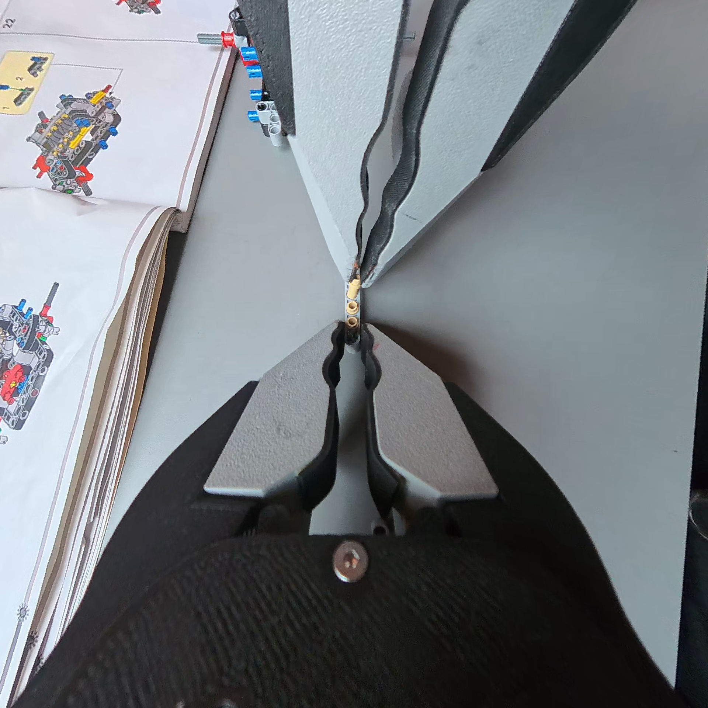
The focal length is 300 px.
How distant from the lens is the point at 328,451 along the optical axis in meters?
0.073

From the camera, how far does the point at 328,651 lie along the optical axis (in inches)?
1.61

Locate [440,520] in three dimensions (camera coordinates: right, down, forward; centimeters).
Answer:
(1.7, 3.3, 5.9)

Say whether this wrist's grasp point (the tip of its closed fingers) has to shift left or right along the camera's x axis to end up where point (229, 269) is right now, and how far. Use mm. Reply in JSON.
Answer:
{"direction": "left", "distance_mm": 69}

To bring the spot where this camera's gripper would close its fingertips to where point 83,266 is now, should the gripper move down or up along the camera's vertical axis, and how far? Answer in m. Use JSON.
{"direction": "up", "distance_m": 0.028}

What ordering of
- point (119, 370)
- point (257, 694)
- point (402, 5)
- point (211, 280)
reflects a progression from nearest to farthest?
point (257, 694) < point (402, 5) < point (119, 370) < point (211, 280)

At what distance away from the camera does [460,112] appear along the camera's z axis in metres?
0.080

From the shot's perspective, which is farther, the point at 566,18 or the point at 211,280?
the point at 211,280

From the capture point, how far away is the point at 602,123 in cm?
18.2

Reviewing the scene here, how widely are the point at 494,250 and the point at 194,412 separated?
179 mm

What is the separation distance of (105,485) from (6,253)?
0.442ft

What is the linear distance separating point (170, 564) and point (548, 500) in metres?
0.075

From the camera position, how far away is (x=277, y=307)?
15.9 cm

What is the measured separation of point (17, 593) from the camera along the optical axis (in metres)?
0.124

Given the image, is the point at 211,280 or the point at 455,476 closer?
the point at 455,476

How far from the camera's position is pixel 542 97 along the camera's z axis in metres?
0.078

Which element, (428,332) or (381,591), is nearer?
(381,591)

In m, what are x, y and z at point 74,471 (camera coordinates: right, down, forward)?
(-0.122, 0.051, 0.130)

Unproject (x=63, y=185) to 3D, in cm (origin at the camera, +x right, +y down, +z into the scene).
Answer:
(-17.1, -9.9, 17.5)

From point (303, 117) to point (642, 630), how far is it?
22.4 centimetres

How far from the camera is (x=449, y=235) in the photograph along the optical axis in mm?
167

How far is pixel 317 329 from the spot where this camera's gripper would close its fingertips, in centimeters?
1.9

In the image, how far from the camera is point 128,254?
0.143 meters

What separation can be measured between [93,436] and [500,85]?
198 millimetres

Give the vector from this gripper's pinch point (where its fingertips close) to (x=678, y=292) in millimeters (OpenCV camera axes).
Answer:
(170, -17, 3)

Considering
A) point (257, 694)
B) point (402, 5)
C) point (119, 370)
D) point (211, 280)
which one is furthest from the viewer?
point (211, 280)

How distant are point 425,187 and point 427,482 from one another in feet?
0.287
